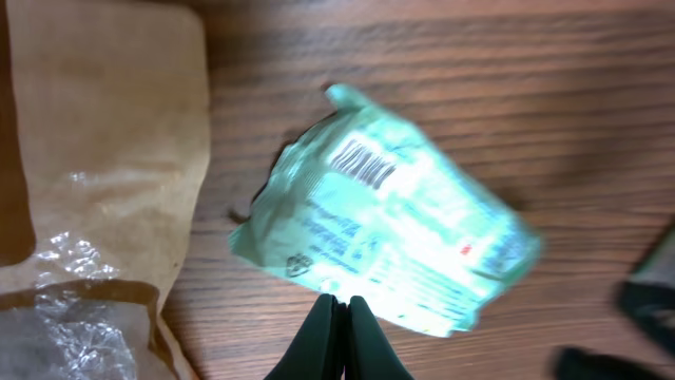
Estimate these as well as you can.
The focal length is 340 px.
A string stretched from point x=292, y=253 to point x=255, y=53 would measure 72 millimetres.
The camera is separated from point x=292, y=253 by 129 millimetres.
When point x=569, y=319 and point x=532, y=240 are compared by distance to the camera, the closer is point x=532, y=240.
